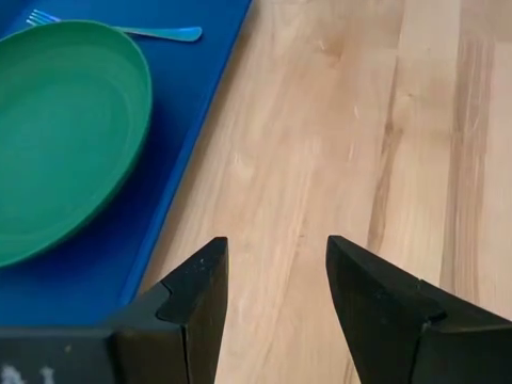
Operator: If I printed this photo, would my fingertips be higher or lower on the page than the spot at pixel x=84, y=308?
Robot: higher
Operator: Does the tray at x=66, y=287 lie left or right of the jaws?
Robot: left
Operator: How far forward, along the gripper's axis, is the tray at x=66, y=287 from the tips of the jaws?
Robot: 13.2 cm
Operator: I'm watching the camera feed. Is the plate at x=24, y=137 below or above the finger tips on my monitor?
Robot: above
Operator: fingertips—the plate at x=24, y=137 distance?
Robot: 33.4 cm
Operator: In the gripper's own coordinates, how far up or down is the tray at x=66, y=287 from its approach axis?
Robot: 10.4 cm down
